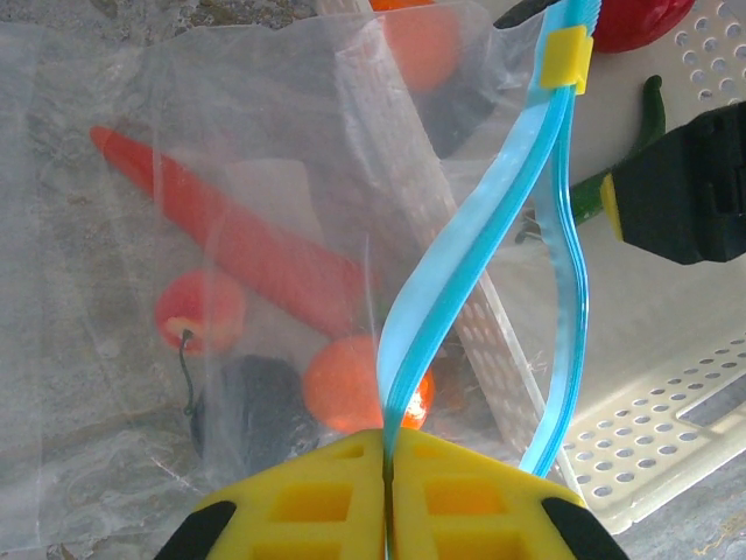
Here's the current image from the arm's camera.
**If this photo were cropped to just its right half, would most of the orange carrot survive the crop?**
no

**To stack the red pepper @ (635,23) on top of the reddish round fruit @ (201,310), which way across the picture must the red pepper @ (635,23) be moved, left or right?**
left

**Suppose I mirror this picture across its horizontal axis. Would the orange carrot then appear on the right or left?**
left

**If this photo were printed on thin paper and viewed from the front, which side would the zip-top bag @ (140,140) be on, right or left?**
left

**Making a two-panel strip of the reddish round fruit @ (201,310) and the red pepper @ (635,23) arranged as they are in the photo, which panel goes on the right, the reddish round fruit @ (201,310) or the red pepper @ (635,23)?**
the red pepper

**Printing this photo line by line beginning at the top, would the orange carrot start printing earlier than the red pepper @ (635,23)?**
no

